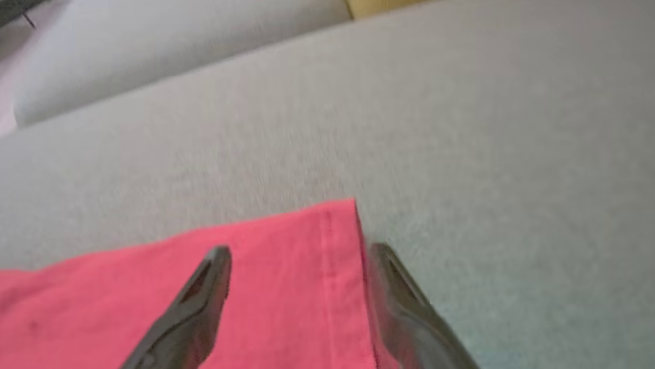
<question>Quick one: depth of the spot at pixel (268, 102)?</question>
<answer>Approximately 0.274 meters.</answer>
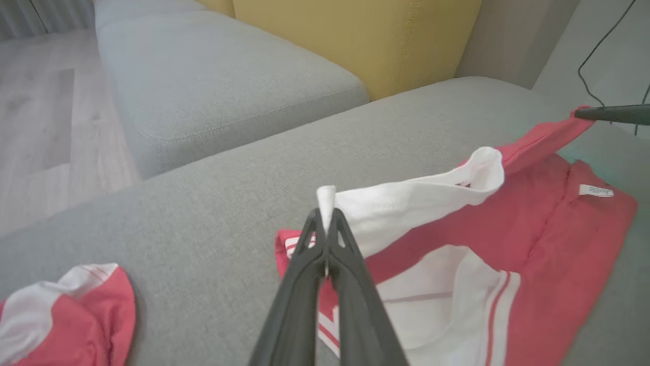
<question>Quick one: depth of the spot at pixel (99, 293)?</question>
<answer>Approximately 0.186 meters.</answer>
